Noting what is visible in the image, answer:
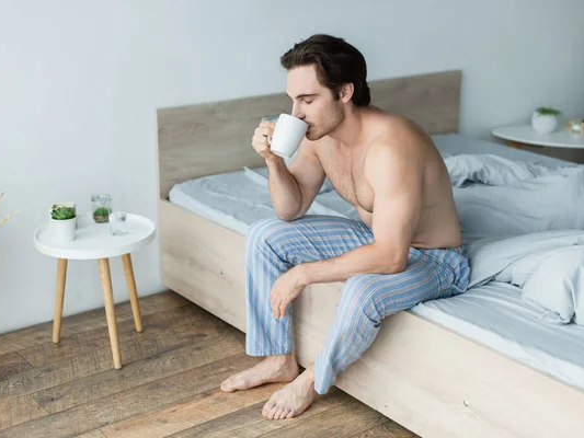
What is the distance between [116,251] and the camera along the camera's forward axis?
2.42 m

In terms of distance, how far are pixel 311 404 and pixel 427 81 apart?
1765 mm

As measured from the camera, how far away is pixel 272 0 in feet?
10.2

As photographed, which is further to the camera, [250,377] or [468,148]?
[468,148]

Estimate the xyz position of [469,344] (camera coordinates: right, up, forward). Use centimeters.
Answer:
(39, -28, 191)

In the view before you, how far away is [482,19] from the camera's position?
3.76 metres

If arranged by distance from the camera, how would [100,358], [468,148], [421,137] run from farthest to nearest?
[468,148], [100,358], [421,137]

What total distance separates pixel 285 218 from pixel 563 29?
7.75ft

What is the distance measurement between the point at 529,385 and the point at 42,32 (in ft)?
5.84

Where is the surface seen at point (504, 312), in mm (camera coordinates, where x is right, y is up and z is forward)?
(497, -219, 2007)

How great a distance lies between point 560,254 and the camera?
203cm

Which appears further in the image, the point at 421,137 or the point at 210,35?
the point at 210,35

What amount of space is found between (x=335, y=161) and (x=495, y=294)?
55cm

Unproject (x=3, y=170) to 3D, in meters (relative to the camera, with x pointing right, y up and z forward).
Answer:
(-0.90, 0.15, 2.66)

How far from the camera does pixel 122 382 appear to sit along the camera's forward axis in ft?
8.01

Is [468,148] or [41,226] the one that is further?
[468,148]

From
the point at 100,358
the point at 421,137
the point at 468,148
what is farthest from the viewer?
the point at 468,148

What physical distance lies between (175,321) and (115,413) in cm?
64

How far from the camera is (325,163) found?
2360 mm

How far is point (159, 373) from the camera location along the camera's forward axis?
2.50 m

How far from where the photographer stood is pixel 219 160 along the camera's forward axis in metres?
3.10

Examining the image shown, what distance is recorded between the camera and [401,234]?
6.64 ft

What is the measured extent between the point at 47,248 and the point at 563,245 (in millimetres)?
1398
